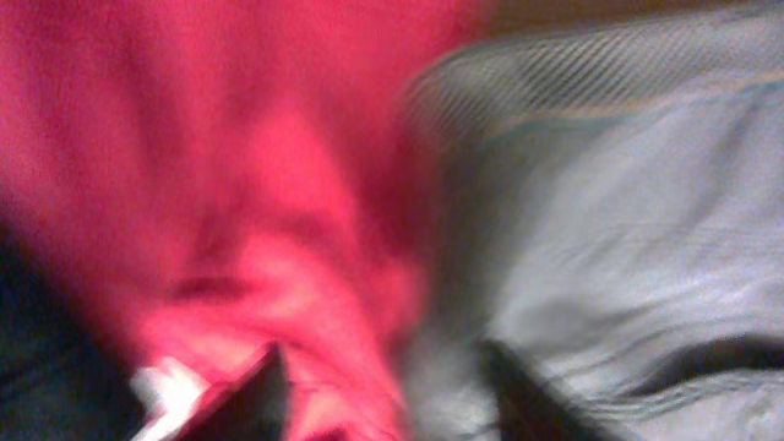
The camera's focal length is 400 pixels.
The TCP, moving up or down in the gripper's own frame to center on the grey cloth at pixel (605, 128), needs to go 4.6 centimetres up.
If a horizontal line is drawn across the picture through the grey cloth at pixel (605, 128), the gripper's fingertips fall below it.
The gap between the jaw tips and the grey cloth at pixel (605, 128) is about 9.0 centimetres.
